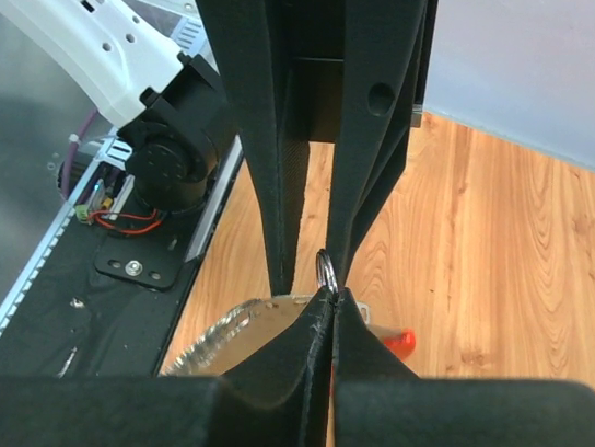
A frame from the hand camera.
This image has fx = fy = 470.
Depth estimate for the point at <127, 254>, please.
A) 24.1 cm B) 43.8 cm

B

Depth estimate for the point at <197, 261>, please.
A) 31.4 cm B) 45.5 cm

B

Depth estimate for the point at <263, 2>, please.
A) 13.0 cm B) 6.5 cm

A

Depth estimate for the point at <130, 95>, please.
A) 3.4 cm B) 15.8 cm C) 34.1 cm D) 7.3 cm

C

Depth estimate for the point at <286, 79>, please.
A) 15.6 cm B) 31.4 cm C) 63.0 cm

A

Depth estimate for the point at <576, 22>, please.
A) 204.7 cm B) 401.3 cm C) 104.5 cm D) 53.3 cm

D

